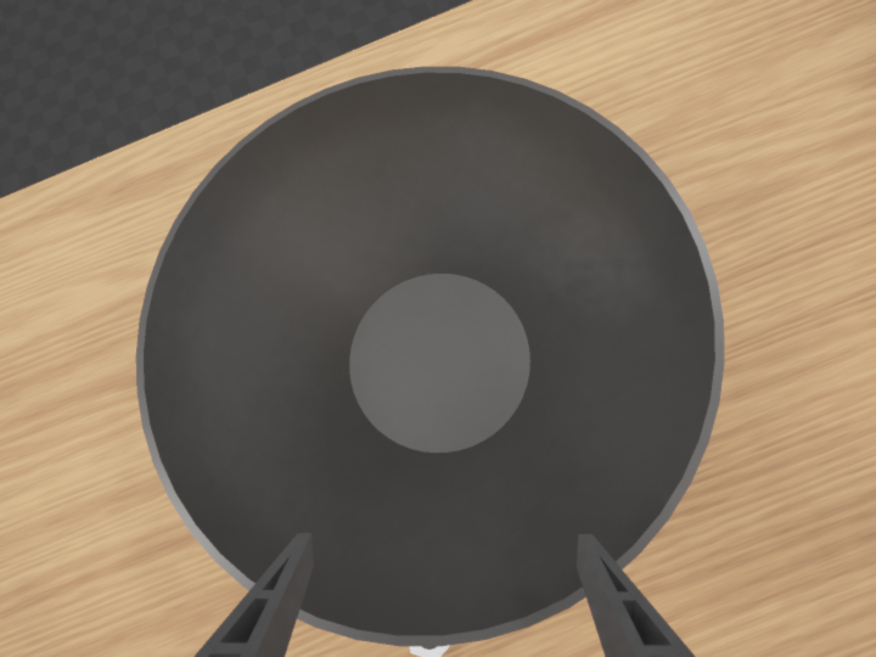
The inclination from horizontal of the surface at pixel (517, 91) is 67 degrees.
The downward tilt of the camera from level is 75 degrees.
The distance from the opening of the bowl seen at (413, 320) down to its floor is 0.078 m.
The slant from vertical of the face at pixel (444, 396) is 90 degrees.
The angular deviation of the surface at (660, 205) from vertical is 22 degrees.
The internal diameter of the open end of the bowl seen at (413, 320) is 0.202 m.
